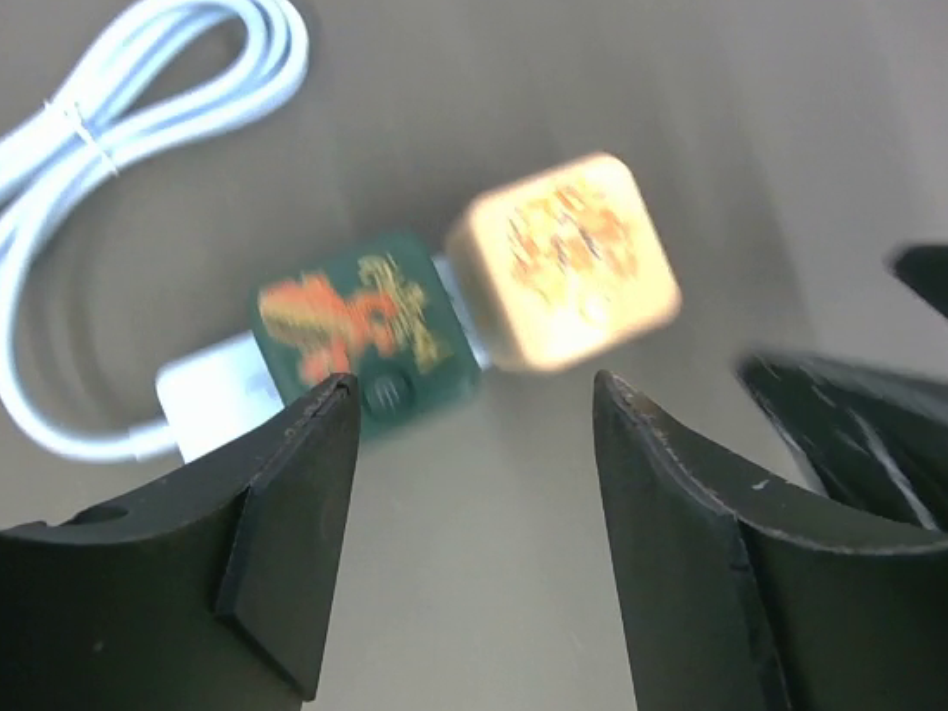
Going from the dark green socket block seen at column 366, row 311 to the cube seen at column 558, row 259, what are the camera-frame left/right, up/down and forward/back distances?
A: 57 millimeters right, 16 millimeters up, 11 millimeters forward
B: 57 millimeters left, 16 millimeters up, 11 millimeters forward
A
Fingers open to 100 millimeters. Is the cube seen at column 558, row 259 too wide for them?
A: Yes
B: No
B
